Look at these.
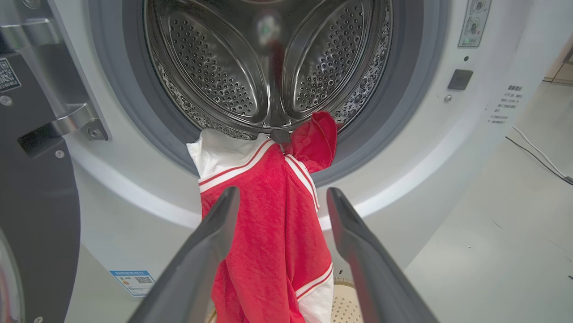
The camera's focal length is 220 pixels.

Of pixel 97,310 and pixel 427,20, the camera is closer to pixel 427,20.
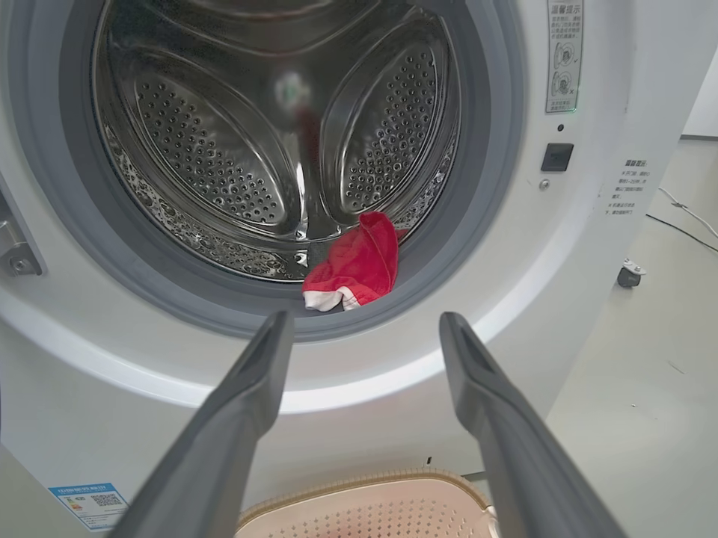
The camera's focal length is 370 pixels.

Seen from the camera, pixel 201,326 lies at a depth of 31.5 centimetres.
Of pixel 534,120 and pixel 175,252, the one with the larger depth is pixel 175,252.
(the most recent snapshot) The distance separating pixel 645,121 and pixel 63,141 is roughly 39.6 centimetres.
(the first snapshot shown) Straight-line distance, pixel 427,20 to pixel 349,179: 19.8 centimetres.
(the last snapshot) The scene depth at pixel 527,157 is 27.7 centimetres.
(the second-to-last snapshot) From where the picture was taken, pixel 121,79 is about 21.1 centimetres away.
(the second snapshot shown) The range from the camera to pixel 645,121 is 25.2 centimetres.
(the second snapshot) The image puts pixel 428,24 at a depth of 25.9 centimetres.
